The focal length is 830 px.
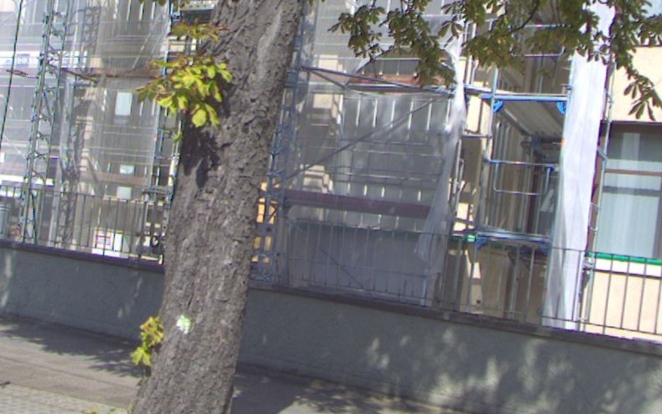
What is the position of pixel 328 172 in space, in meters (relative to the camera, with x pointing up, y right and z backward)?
(0.59, -0.08, -15.04)

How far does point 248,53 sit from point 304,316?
4656mm

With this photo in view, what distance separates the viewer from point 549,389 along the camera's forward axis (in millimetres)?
7899

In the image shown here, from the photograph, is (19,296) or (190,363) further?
(19,296)

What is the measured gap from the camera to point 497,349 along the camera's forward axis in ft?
26.8

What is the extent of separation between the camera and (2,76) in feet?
57.0

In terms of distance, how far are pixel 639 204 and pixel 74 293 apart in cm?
1137

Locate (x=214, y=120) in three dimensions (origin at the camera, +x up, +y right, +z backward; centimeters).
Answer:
(47, -67, -465)

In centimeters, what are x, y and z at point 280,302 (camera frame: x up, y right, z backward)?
(-102, -57, -914)

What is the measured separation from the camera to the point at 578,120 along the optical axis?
1306 centimetres

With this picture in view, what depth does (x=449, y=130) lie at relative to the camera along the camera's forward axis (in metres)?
13.2

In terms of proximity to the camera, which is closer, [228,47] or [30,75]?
[228,47]

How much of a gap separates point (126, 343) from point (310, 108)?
7.09m

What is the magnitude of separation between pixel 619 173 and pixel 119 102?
10.4 meters

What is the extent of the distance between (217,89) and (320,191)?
10.7 meters

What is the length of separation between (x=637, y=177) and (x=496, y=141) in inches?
122

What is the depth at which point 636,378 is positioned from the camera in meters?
7.62

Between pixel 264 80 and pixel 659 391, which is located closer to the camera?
pixel 264 80

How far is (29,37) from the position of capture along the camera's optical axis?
677 inches

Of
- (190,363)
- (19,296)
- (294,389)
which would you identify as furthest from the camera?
(19,296)

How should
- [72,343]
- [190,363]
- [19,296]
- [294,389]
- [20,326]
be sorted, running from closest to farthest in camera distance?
[190,363] → [294,389] → [72,343] → [20,326] → [19,296]

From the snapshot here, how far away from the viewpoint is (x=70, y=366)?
26.0 ft

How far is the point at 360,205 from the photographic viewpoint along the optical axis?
13800 mm
